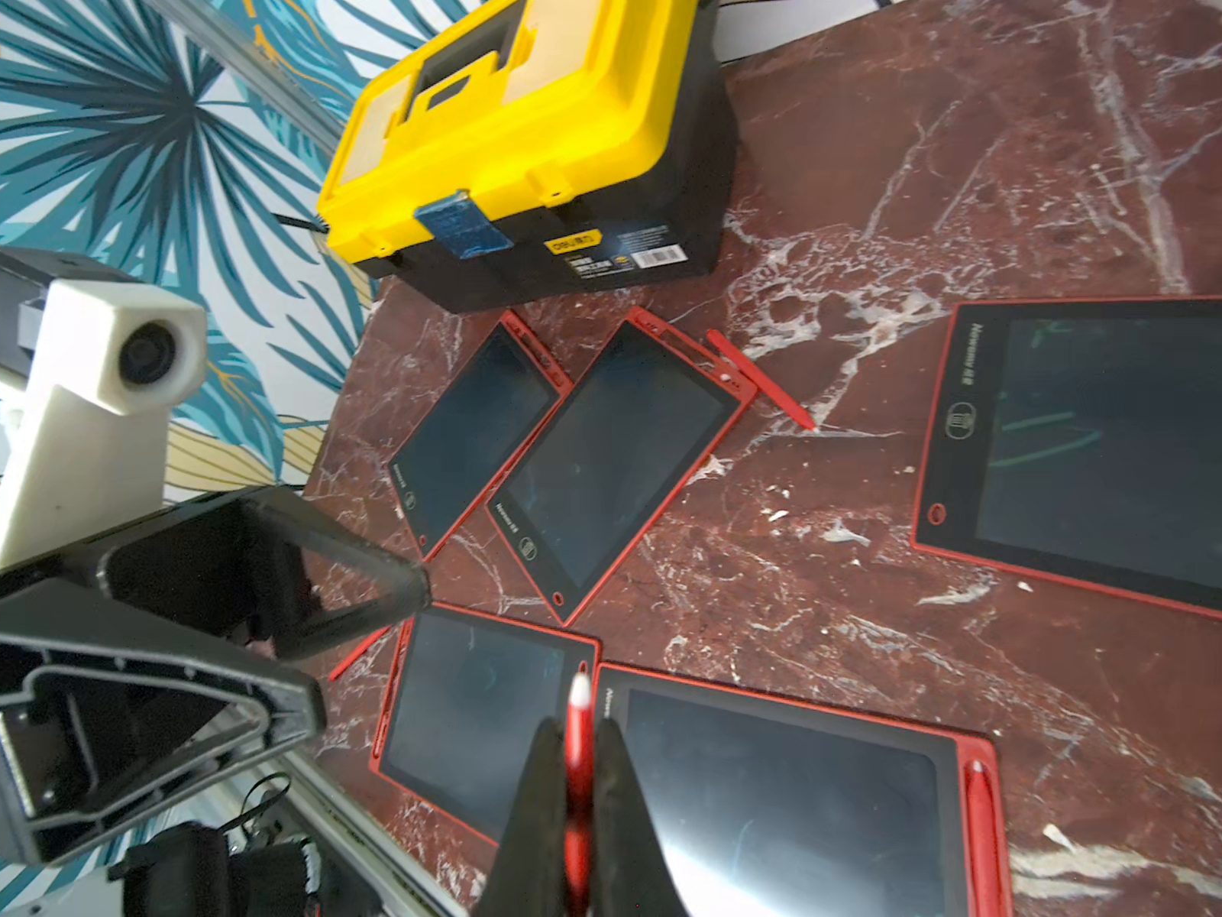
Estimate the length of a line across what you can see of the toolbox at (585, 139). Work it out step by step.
Real size ≈ 36.8 cm
Edge pixels: (326, 180), (733, 116)
Apparent size = √((733 − 326)² + (180 − 116)²) = 412 px
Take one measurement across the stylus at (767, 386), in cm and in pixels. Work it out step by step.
Real size ≈ 10.9 cm
Edge pixels: (708, 332), (815, 430)
Apparent size = √((815 − 708)² + (430 − 332)²) = 145 px
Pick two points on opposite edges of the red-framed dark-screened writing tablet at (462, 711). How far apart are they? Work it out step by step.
Real size ≈ 15.9 cm
Edge pixels: (415, 795), (514, 621)
Apparent size = √((514 − 415)² + (795 − 621)²) = 200 px
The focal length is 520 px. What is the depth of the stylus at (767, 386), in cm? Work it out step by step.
Distance from the camera = focal length × real size / apparent size = 520 × 10.9 / 145 = 39.1 cm
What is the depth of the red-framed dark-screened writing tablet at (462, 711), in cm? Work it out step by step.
Distance from the camera = focal length × real size / apparent size = 520 × 15.9 / 200 = 41.3 cm
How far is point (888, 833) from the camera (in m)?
0.256
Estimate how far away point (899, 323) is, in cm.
33.0
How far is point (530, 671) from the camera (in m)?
0.402
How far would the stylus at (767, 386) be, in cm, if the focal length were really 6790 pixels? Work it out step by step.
Distance from the camera = focal length × real size / apparent size = 6790 × 10.9 / 145 = 510.4 cm
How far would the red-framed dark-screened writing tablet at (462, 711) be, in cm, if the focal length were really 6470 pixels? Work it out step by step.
Distance from the camera = focal length × real size / apparent size = 6470 × 15.9 / 200 = 514.4 cm
